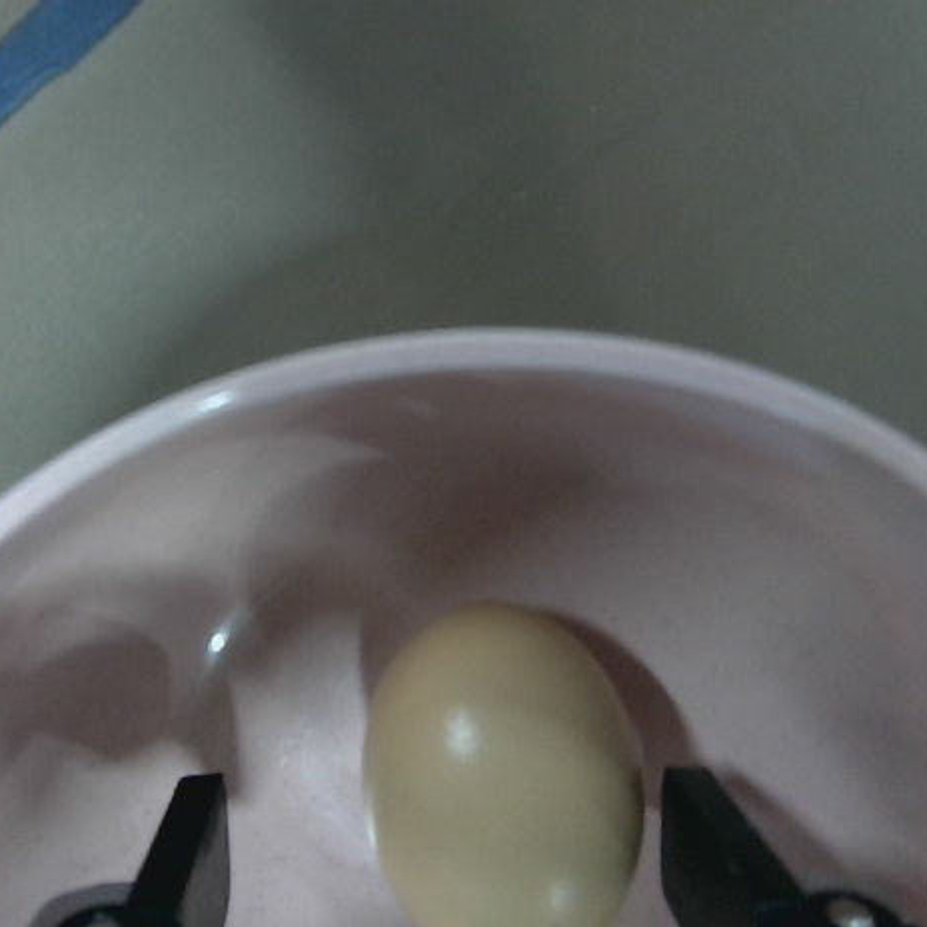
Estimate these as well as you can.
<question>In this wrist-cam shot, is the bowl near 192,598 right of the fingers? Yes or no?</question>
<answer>no</answer>
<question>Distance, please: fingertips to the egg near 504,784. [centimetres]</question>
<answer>3.3 cm</answer>
